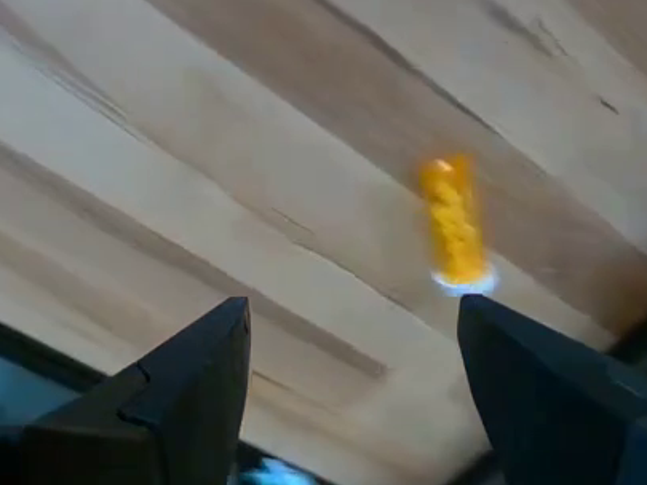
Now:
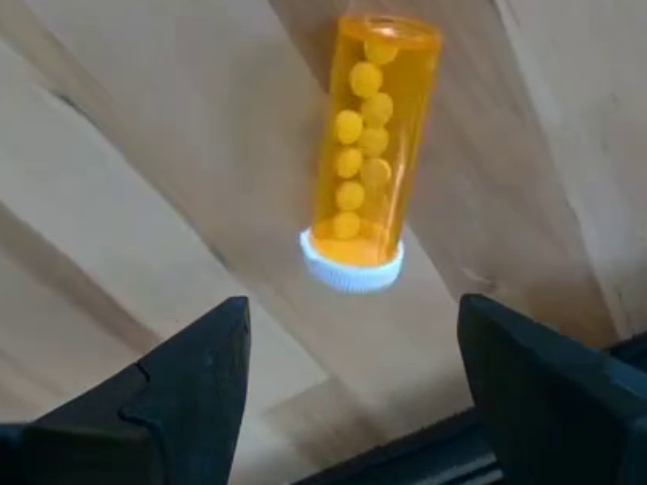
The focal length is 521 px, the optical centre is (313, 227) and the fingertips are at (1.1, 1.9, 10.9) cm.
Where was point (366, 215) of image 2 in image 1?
[469, 255]
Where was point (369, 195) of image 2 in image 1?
[468, 244]
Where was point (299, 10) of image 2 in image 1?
[394, 167]
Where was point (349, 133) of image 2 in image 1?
[446, 218]
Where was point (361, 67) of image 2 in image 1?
[438, 184]
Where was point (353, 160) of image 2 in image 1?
[453, 230]
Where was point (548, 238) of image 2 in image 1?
[595, 235]
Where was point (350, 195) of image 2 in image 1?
[458, 247]
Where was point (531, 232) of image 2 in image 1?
[578, 234]
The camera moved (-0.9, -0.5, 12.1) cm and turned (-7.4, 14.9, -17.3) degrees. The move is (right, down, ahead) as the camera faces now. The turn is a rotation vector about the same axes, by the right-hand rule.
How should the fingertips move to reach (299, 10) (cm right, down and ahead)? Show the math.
Match in image 1: (394, 167)
Lens distortion: small
With the camera's turn undone = (394, 167) rotated by (7.4, -14.9, 17.3) degrees = (284, 106)
Disparity in y = 106 - 10 = 96 px
Pixels from centre = 106 - 227 = -121 px
Depth = (focal length * move down - pixels from centre * move ahead) / disparity = (521 * (-0.5) - (-121) * 12.1) / 96 = (-260.5 - (-1464.1)) / 96 = 1203.6 / 96 = 12.5 cm
Right of the camera = (x - centre x) * depth / focal length = (299 - 313) * 12.5 / 521 = -0.3 cm
Down from the camera = (y - centre y) * depth / focal length = (10 - 227) * 12.5 / 521 = -5.2 cm
From the fingertips = (right, down, depth) - fingertips = (-0.3, -5.2, 12.5) - (1.1, 1.9, 10.9) = (-1.4, -7.1, 1.6) cm
Between the fingers? no
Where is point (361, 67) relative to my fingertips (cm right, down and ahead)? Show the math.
Match in image 1: (438, 184)
Lens distortion: small
With the camera's turn undone = (438, 184) rotated by (7.4, -14.9, 17.3) degrees = (320, 137)
Disparity in y = 137 - 67 = 70 px
Pixels from centre = 137 - 227 = -90 px
Depth = (focal length * move down - pixels from centre * move ahead) / disparity = (521 * (-0.5) - (-90) * 12.1) / 70 = (-260.5 - (-1089)) / 70 = 828.5 / 70 = 11.8 cm
Right of the camera = (x - centre x) * depth / focal length = (361 - 313) * 11.8 / 521 = 1.1 cm
Down from the camera = (y - centre y) * depth / focal length = (67 - 227) * 11.8 / 521 = -3.6 cm
From the fingertips = (right, down, depth) - fingertips = (1.1, -3.6, 11.8) - (1.1, 1.9, 10.9) = (0.0, -5.5, 0.9) cm
Between the fingers? no
